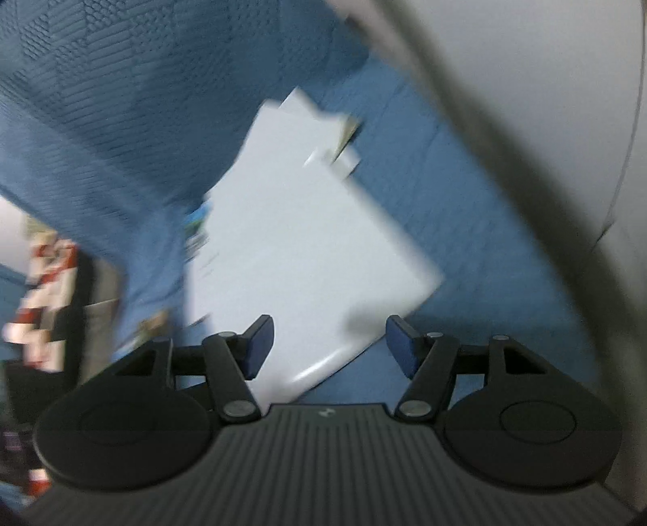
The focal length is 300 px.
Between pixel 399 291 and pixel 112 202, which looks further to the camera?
pixel 112 202

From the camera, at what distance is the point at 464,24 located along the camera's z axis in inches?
7.71

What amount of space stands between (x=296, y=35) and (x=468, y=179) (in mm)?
244

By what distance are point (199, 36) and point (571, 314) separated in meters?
0.40

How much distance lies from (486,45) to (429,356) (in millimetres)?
263

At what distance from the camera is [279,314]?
0.743 feet

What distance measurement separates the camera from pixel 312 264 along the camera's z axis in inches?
8.78

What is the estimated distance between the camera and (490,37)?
174 millimetres

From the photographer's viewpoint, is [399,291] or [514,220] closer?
[514,220]

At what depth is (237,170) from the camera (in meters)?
0.36

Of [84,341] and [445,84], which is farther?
[84,341]

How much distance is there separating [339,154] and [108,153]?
34.0 centimetres

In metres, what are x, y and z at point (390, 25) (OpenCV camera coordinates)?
(0.092, -0.338, 0.349)

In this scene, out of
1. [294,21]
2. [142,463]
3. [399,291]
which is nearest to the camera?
[142,463]

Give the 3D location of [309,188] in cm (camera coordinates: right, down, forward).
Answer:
(-1.6, -5.6, 25.7)

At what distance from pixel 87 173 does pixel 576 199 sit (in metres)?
0.71

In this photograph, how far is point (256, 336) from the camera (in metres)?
0.11

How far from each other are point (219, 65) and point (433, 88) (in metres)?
0.32

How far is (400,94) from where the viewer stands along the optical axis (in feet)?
0.77

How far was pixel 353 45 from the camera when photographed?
0.900 feet

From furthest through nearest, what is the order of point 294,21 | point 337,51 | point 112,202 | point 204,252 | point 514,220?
point 112,202
point 204,252
point 337,51
point 294,21
point 514,220

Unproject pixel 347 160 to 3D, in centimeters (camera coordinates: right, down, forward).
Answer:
(1.6, -7.7, 24.4)

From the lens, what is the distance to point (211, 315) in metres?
0.30
